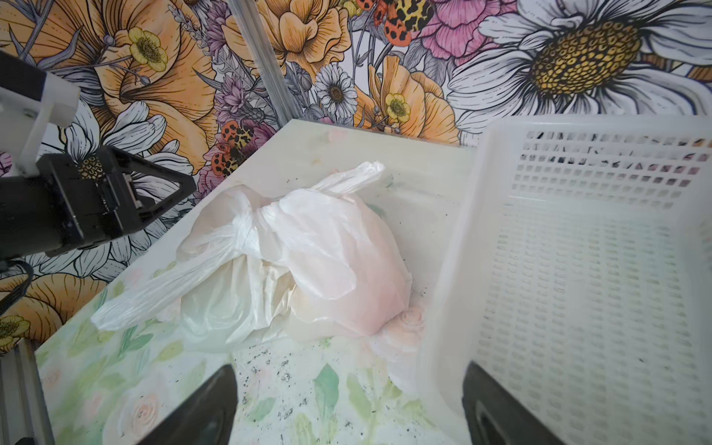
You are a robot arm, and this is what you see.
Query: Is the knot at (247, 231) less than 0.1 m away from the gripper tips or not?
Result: no
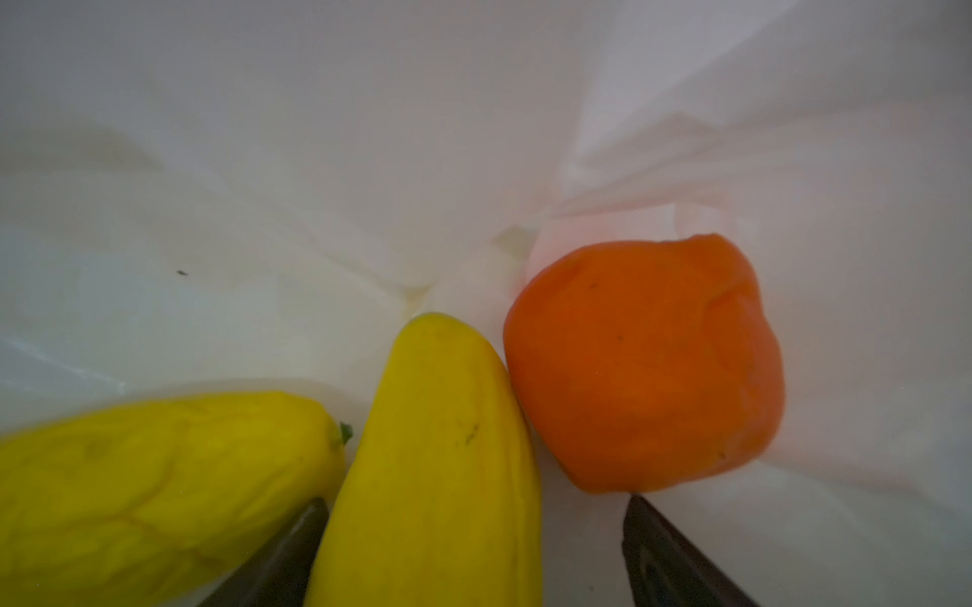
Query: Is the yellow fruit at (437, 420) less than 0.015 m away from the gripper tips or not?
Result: no
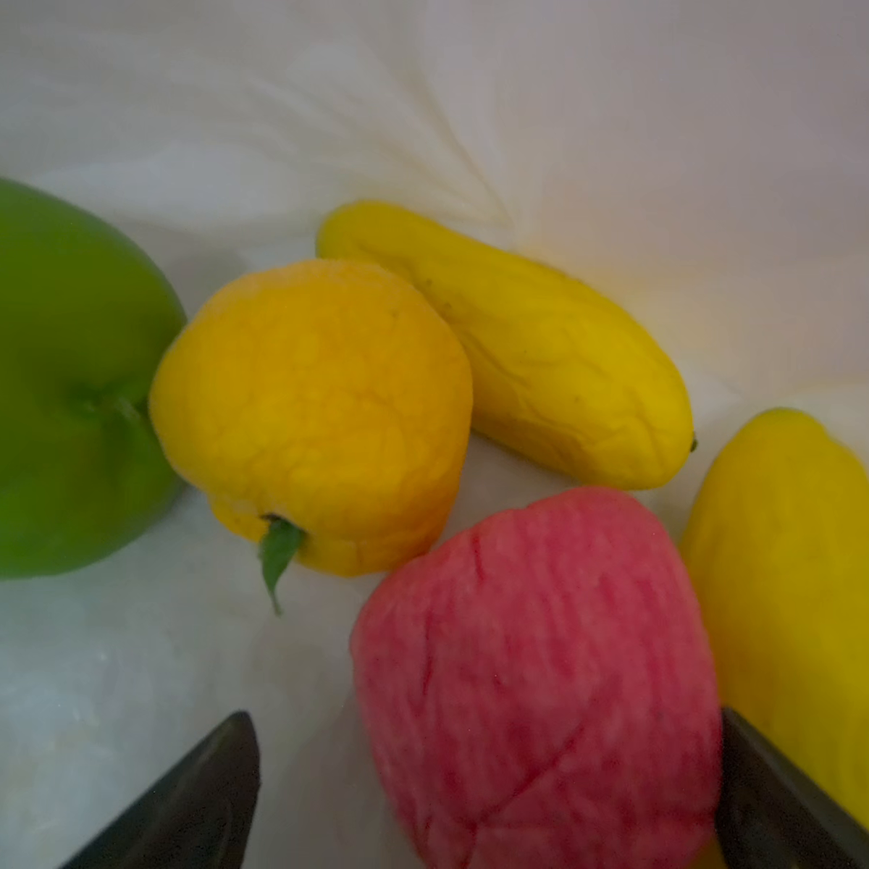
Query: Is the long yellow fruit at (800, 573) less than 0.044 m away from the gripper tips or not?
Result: no
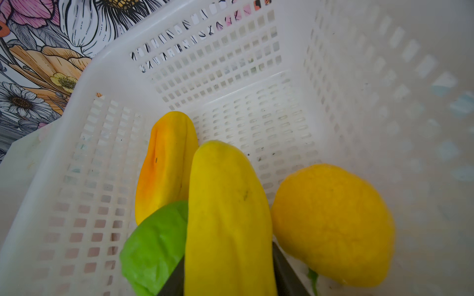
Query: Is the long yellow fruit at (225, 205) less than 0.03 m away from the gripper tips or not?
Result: no
